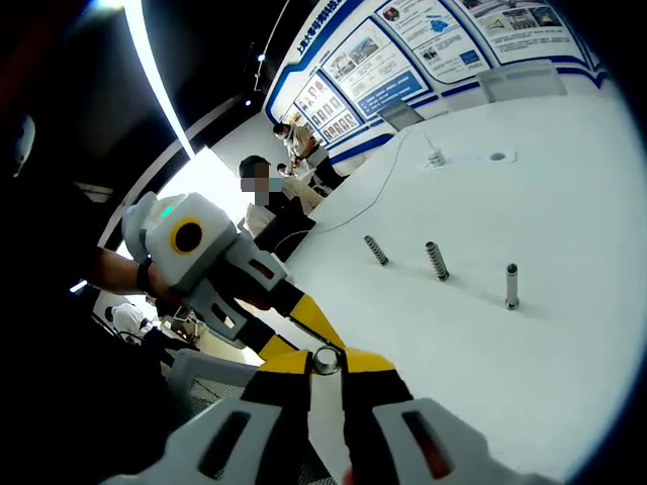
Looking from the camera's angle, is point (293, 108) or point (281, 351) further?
point (293, 108)

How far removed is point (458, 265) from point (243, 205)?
4623 millimetres

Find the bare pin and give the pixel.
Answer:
(512, 284)

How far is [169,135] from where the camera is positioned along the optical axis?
8.201 ft

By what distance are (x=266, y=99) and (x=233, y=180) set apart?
1.94 meters

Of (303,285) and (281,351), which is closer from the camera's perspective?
(281,351)

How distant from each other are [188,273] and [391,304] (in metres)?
0.24

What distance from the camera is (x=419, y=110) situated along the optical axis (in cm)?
186.4

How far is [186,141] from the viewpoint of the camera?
2.58 m

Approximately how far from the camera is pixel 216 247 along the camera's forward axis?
156 mm

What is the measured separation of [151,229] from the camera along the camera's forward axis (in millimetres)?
109

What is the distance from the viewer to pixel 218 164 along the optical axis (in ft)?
12.86

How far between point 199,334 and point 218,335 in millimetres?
4100

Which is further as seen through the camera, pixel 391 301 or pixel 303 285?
pixel 303 285

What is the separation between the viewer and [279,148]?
4.52 metres

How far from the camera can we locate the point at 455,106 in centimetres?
149.3

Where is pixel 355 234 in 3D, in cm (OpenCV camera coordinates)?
(6.4, -3.5, 49.0)

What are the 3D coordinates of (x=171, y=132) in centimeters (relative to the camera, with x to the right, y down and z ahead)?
(-266.2, -200.0, 247.6)

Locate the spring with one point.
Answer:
(326, 359)
